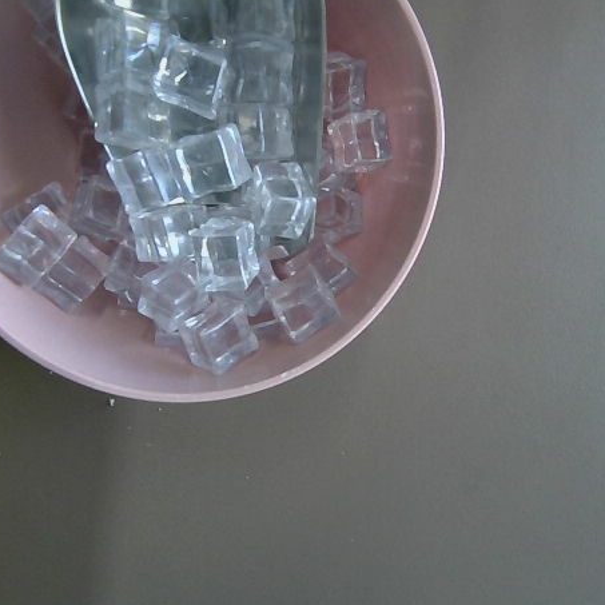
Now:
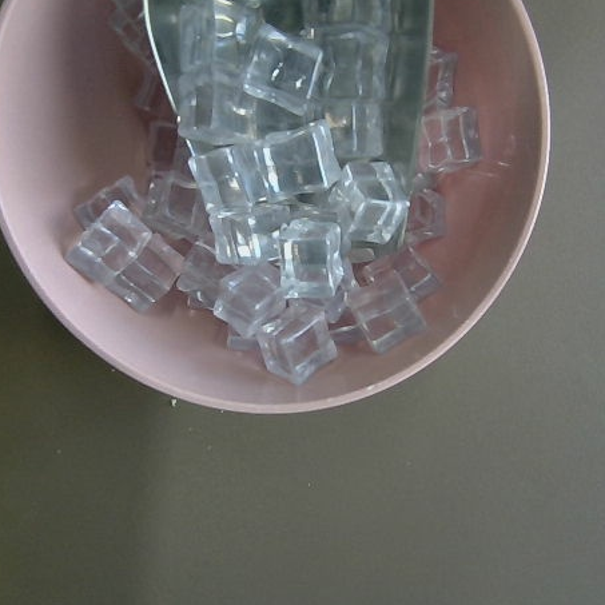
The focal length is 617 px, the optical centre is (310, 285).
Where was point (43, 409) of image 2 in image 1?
out of view
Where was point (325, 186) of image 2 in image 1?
[233, 185]
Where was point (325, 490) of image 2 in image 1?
[263, 483]
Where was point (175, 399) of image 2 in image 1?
[112, 398]
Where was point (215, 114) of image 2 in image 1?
[128, 119]
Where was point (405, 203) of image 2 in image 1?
[312, 199]
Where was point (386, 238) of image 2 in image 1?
[298, 233]
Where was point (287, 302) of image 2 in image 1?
[211, 298]
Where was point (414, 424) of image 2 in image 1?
[348, 415]
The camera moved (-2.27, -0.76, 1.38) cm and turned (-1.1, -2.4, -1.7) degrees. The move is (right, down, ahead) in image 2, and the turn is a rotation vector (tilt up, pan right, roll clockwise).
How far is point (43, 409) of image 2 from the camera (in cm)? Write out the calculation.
Match in image 1: out of view, so can't triangulate
Depth by eye ≈ 31.8 cm
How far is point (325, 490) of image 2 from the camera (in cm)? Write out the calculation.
Match in image 1: (263, 483)
Lens distortion: small
Corrected for the turn = (263, 483) rotated by (1.1, 2.4, 1.7) degrees = (284, 468)
Shift in x = 284 - 325 = -41 px
Pixels from centre = 284 - 310 = -26 px
Depth = (focal length × move right - pixels from centre × move ahead) / shift = (617 × (-2.27) - (-26) × 1.38) / (-41) = (-1400.59 - (-35.88)) / (-41) = -1364.71 / (-41) = 33.3 cm
